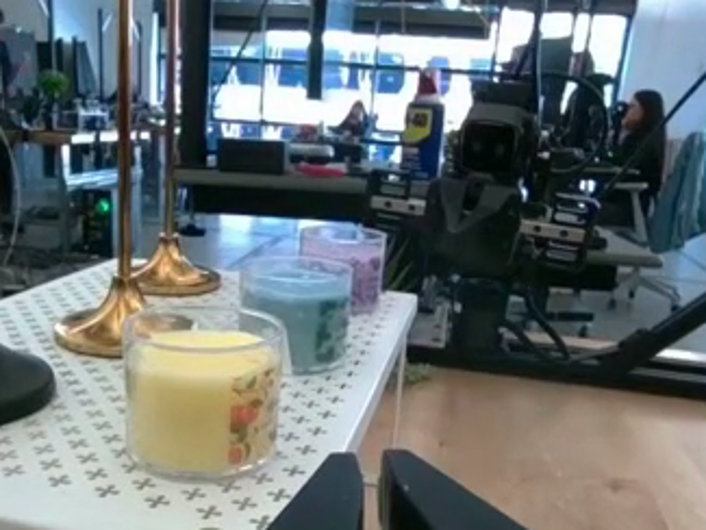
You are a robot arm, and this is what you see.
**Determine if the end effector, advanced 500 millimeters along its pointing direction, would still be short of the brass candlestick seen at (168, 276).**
No

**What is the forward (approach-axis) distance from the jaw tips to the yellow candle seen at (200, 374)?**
94 millimeters

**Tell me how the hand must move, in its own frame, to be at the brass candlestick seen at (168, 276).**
Left: 89 millimeters, down: 46 millimeters, forward: 318 millimeters

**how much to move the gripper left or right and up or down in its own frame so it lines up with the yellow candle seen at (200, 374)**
Left: 38 millimeters, down: 21 millimeters

